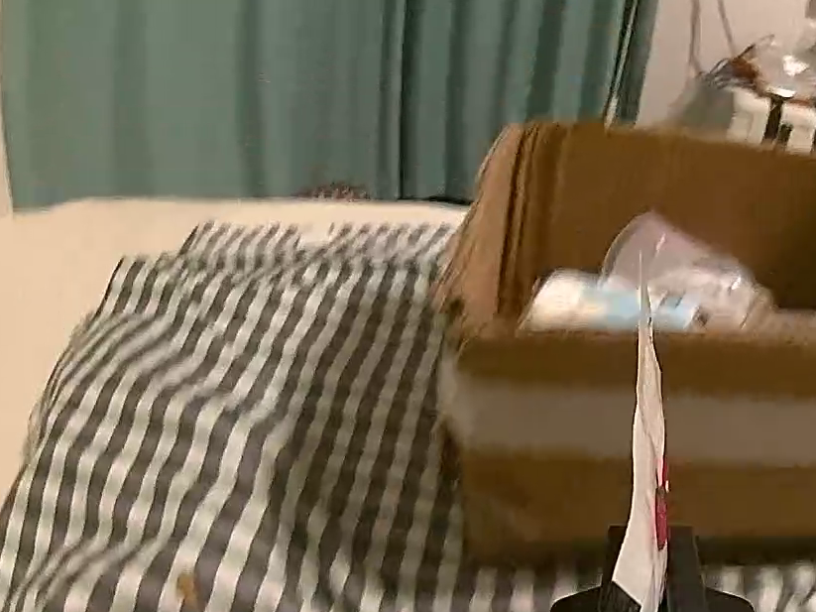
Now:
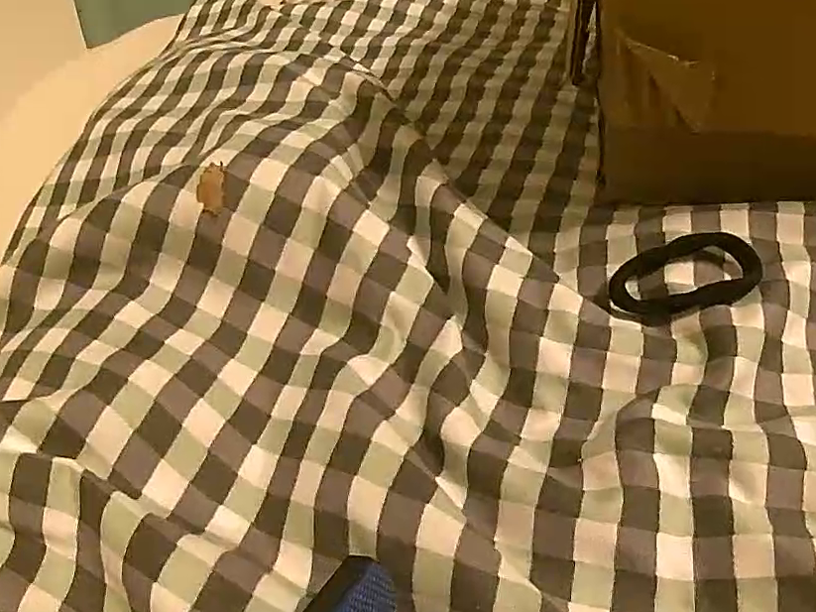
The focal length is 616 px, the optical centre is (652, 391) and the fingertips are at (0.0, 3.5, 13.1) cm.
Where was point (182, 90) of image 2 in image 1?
[127, 424]
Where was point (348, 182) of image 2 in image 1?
[284, 579]
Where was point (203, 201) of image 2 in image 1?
[182, 596]
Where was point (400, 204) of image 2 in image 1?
[319, 585]
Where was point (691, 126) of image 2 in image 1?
[526, 539]
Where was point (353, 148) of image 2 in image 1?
[279, 531]
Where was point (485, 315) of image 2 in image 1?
out of view
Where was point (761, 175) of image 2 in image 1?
[587, 550]
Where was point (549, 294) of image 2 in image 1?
out of view
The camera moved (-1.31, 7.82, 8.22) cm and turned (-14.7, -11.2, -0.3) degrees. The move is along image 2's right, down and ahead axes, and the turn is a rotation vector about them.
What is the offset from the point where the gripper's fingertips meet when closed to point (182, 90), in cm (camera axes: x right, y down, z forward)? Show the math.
Same point in image 1: (127, 424)
Lens distortion: too large to triangulate
Depth by eye ≈ 17.6 cm
Right of the camera ≈ -19.5 cm
Down from the camera ≈ -12.5 cm
Offset = (right, down, depth) − fingertips = (-19.5, -12.5, 17.6) − (0.0, 3.5, 13.1) = (-19.5, -16.0, 4.5) cm
Between the fingers? no
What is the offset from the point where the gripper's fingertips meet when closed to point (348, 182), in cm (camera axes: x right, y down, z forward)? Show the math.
Same point in image 1: (284, 579)
Lens distortion: too large to triangulate
Depth by eye ≈ 17.2 cm
Right of the camera ≈ -9.7 cm
Down from the camera ≈ -6.7 cm
Offset = (right, down, depth) − fingertips = (-9.7, -6.7, 17.2) − (0.0, 3.5, 13.1) = (-9.7, -10.2, 4.1) cm
Between the fingers? no
